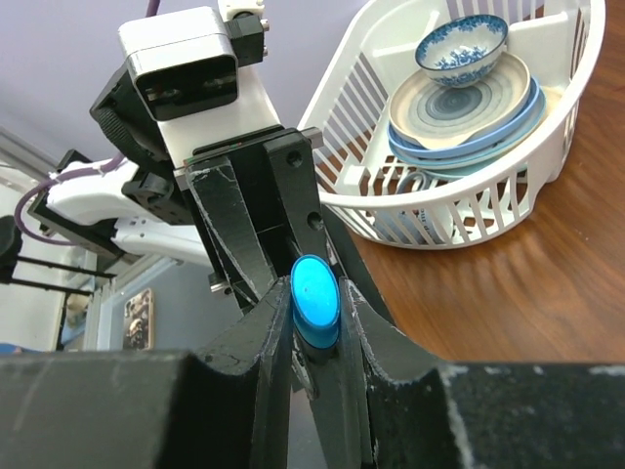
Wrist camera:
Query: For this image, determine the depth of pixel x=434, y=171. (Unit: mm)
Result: The depth is 497 millimetres.
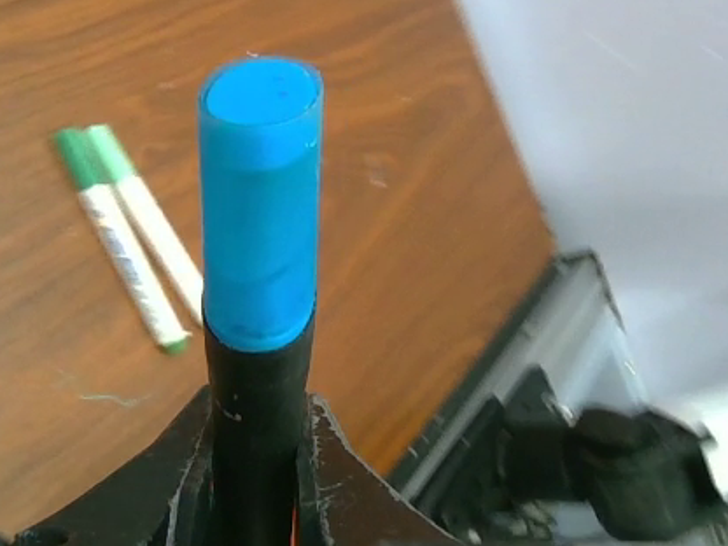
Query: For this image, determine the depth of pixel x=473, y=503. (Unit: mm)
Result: The depth is 511 millimetres.
